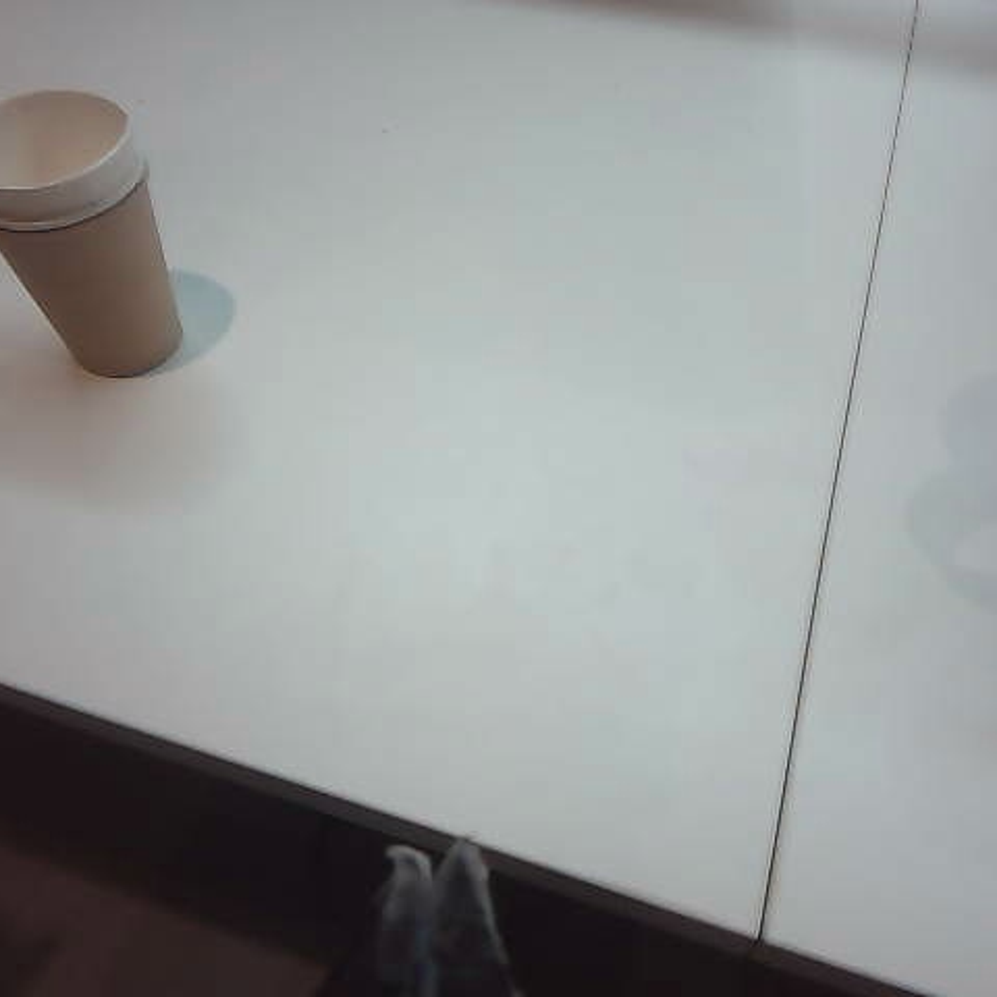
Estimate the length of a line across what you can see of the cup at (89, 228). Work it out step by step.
True span ≈ 6.4 cm
Edge pixels: (11, 266), (150, 200)
Span in the image = √((150 - 11)² + (266 - 200)²) = 154 px
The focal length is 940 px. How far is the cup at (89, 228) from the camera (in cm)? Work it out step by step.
Distance = focal length × true span / span in the image = 940 × 6.4 / 154 = 39.1 cm
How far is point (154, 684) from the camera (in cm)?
36.6
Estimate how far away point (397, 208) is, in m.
0.55
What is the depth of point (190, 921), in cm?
90.6
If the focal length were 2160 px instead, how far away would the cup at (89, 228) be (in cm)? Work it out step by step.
Distance = focal length × true span / span in the image = 2160 × 6.4 / 154 = 89.8 cm
